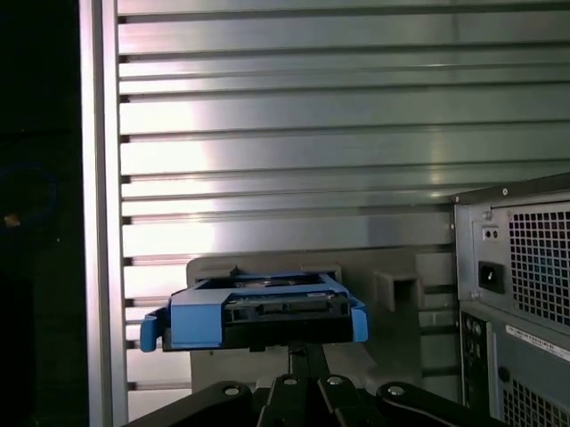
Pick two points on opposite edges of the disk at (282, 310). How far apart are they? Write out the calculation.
Real size ~ 11.4 cm
Endpoints: (151, 312), (366, 309)
Apparent size = sqrt((366 - 151)**2 + (312 - 309)**2) = 215 px
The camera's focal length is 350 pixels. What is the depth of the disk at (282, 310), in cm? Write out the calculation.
Depth = focal length * real size / apparent size = 350 * 11.4 / 215 = 18.6 cm
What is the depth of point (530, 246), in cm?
25.2
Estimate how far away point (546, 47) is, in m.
0.349
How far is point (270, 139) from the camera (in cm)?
34.2
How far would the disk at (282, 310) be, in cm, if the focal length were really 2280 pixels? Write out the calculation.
Depth = focal length * real size / apparent size = 2280 * 11.4 / 215 = 120.9 cm
